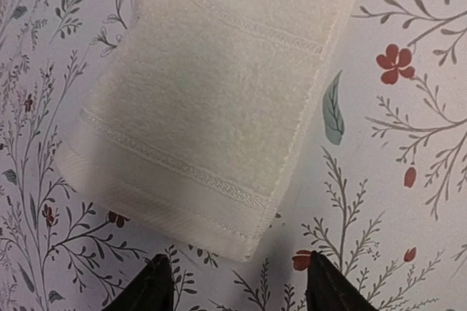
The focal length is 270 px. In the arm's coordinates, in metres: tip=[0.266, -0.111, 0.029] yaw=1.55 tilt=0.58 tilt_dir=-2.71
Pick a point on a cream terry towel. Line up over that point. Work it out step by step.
Cream terry towel: at (185, 141)
Where the gripper would land: (256, 244)
Error right in the image ≈ -0.034 m
Error up in the image ≈ 0.049 m
Image right, in the arm's axes = (cos(yaw), sin(yaw)) = (cos(1.55), sin(1.55)) = (0.021, 1.000)
Image up, in the arm's axes = (-sin(yaw), cos(yaw)) = (-1.000, 0.021)
Move = error right × image right + error up × image up = -0.034 × (0.021, 1.000) + 0.049 × (-1.000, 0.021) = (-0.050, -0.033) m
Target = tip + move = (0.266, -0.111) + (-0.050, -0.033) = (0.216, -0.144) m
Length of the move = √((-0.050)² + (-0.033)²) = 0.060 m
Lined up to begin with (within 0.02 m)? 0.060 ≥ 0.02, so no
